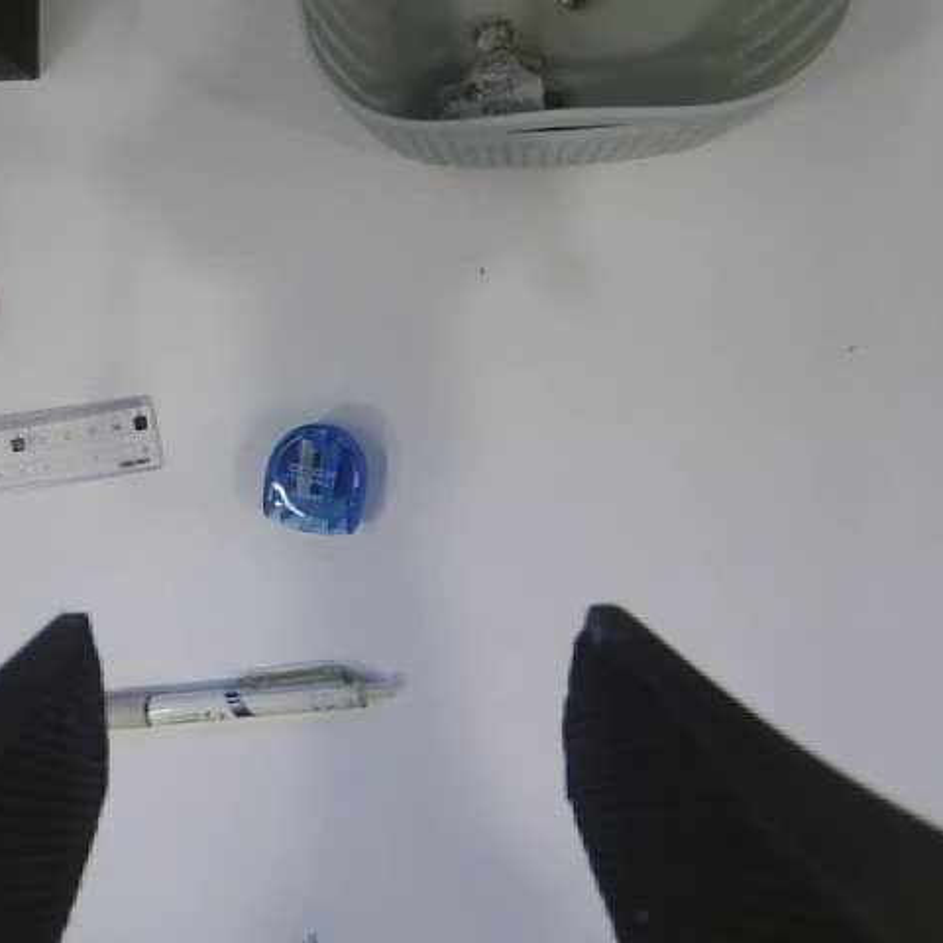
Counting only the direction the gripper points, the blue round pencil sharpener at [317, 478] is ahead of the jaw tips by 21.2 centimeters.
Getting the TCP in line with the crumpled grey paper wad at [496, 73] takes 6.4 centimeters right and 4.8 centimeters up.
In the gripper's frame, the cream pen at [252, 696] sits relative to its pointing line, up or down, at 16.7 centimeters down.
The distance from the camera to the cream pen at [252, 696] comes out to 36.3 centimeters.
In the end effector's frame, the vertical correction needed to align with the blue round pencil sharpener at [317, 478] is 8.6 centimeters down.
